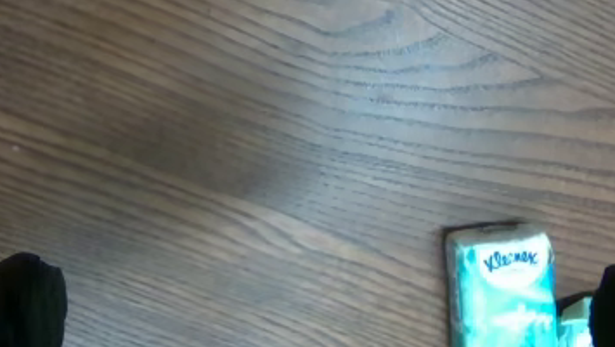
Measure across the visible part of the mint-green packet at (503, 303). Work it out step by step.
Physical span ≈ 5.2 cm
Edge pixels: (451, 307), (553, 300)
Span in the image = √((553 − 451)² + (307 − 300)²) = 102 px
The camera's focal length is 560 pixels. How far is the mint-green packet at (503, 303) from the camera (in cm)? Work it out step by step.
Distance from the camera = focal length × physical span ÷ span in the image = 560 × 5.2 ÷ 102 = 28.5 cm
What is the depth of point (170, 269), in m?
0.292
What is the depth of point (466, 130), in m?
0.311
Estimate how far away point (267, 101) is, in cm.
29.4
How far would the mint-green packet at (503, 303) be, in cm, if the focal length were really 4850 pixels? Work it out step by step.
Distance from the camera = focal length × physical span ÷ span in the image = 4850 × 5.2 ÷ 102 = 247.3 cm
